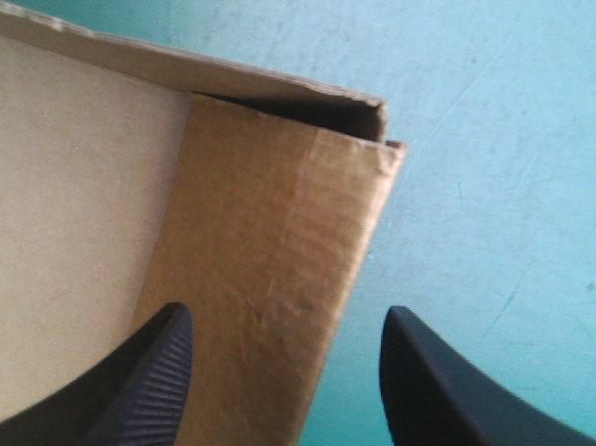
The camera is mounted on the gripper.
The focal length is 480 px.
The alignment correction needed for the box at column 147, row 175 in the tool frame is 0.057m to the left and 0.017m up.
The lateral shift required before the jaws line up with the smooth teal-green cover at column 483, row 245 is 0.088m to the right.
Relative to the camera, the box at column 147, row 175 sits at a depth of 0.200m.
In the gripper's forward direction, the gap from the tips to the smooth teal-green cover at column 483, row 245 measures 0.095m.
